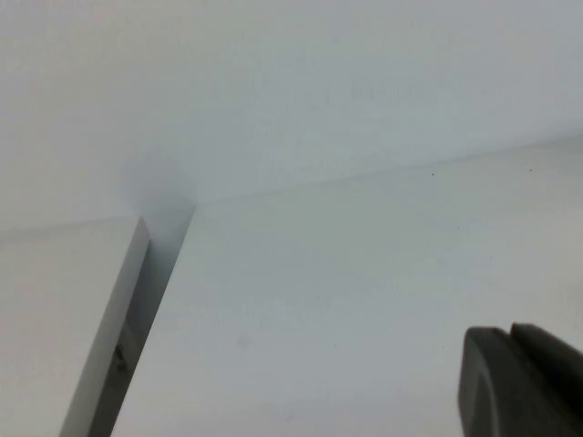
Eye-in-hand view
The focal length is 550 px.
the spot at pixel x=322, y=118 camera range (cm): 60.5
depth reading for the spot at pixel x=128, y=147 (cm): 62.1
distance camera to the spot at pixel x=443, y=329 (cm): 41.8
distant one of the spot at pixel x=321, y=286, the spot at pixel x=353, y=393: spot at pixel x=321, y=286
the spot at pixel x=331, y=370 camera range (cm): 40.7
